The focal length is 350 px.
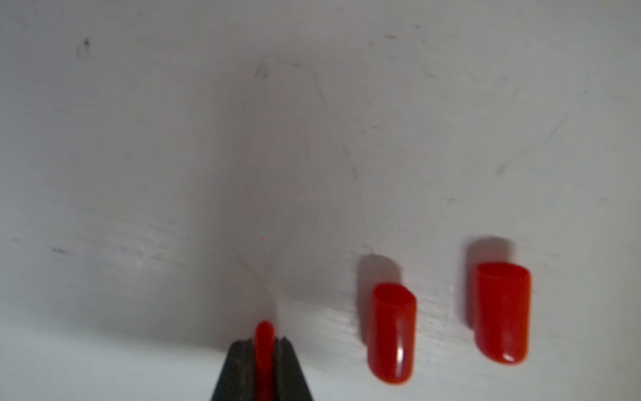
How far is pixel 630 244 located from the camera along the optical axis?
0.11m

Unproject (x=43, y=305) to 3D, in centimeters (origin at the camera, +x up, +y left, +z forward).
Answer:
(-2.8, 7.8, 9.1)

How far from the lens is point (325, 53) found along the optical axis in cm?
8.1

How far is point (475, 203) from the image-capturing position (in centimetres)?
9.8

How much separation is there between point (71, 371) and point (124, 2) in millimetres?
99

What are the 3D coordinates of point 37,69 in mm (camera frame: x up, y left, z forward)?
(29, 68, 72)

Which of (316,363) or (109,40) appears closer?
(109,40)

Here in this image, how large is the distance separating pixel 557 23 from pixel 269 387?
0.354ft

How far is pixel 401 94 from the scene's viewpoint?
86mm

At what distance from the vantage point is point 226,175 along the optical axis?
0.285 feet

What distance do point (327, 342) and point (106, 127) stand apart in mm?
82

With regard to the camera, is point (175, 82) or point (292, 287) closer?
point (175, 82)

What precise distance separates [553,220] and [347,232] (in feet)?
0.17

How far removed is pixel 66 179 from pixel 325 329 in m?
0.08

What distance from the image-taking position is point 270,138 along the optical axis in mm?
86

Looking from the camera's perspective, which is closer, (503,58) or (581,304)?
(503,58)

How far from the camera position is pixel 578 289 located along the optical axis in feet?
0.36

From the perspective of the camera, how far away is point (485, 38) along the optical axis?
0.278ft

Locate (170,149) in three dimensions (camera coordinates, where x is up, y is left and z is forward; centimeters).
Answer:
(1.2, 3.8, 8.3)

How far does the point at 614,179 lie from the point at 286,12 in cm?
9.1

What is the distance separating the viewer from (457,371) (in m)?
0.12
